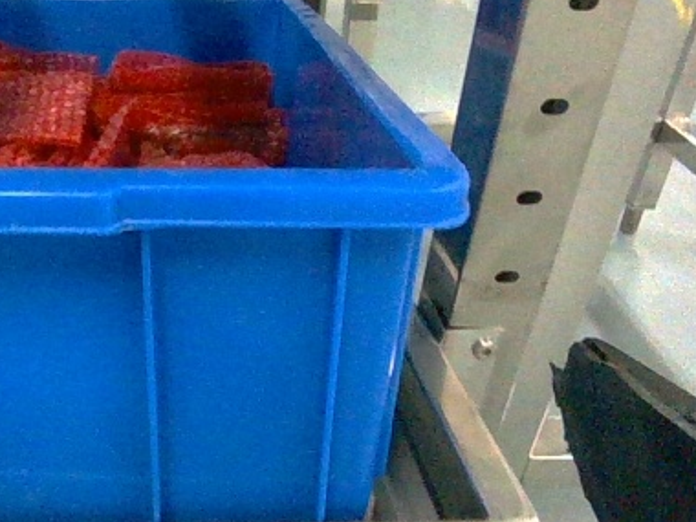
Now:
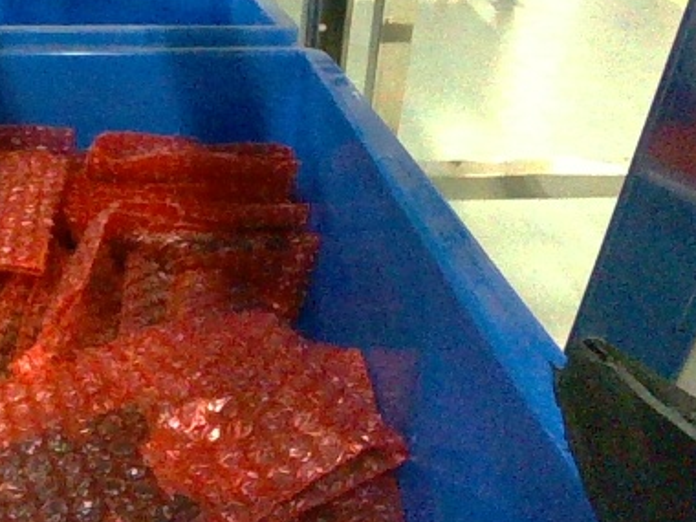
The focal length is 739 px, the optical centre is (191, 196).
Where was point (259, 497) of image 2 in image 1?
hidden
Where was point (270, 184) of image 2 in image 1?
[252, 92]
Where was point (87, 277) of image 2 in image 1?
[114, 142]
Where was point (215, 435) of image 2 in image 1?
hidden
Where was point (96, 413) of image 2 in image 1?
hidden
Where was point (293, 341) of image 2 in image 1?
[263, 167]
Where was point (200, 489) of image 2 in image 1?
hidden
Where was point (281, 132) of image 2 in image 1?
[262, 61]
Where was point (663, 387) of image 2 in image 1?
on the gripper
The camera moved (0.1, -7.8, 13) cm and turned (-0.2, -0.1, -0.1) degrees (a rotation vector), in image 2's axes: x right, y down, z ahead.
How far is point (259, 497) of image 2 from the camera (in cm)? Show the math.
Match in image 1: hidden, so can't triangulate
Depth: about 23.8 cm
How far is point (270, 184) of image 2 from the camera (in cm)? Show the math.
Match in image 1: (252, 92)
Lens distortion: small
Without the rotation = (252, 92) rotated by (0.2, 0.1, 0.1) degrees = (254, 89)
Parallax in y = 89 - 184 = -95 px
Pixels from centre = 89 - 196 = -107 px
Depth = (focal length * move down - pixels from centre * move ahead) / parallax = (739 * (-7.8) - (-107) * 13) / (-95) = (-5764.2 - (-1391)) / (-95) = -4373.2 / (-95) = 46.0 cm
